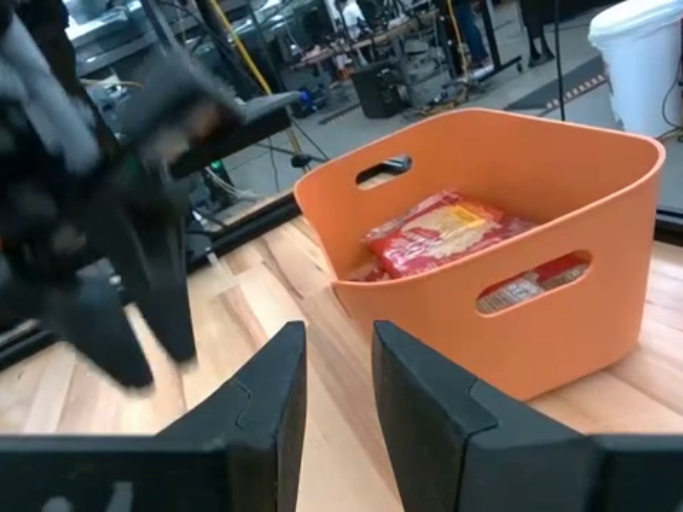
Is the basket at (x=503, y=270) located on the left relative to the gripper in this image? Answer yes or no. no
How far past the fingertips, in the pointing direction, is the basket at (x=503, y=270)? 10.6 centimeters
